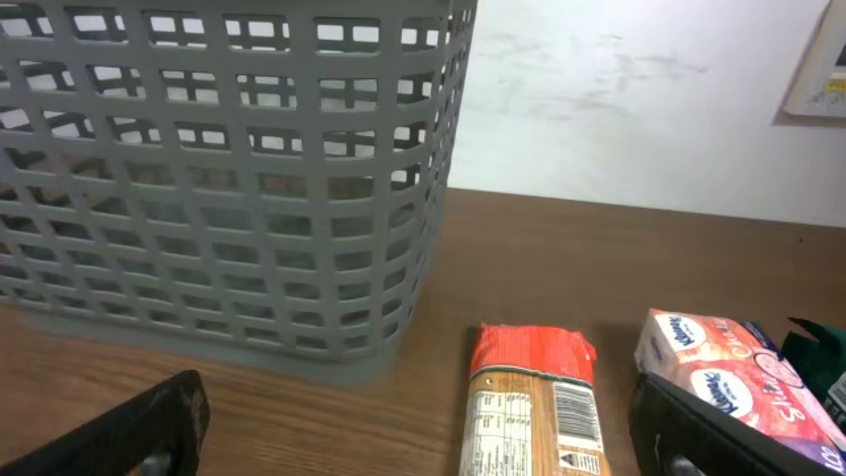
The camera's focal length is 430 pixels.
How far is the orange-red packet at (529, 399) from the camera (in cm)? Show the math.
Physical size ≈ 8.2 cm
Edge pixels: (467, 399), (595, 399)
Apparent size = 595 - 467 = 128 px
Distance from the camera = focal length · physical size / apparent size = 430 · 8.2 / 128 = 27.5 cm
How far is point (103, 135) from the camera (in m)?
0.213
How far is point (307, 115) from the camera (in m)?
0.190
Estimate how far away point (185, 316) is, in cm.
30.4
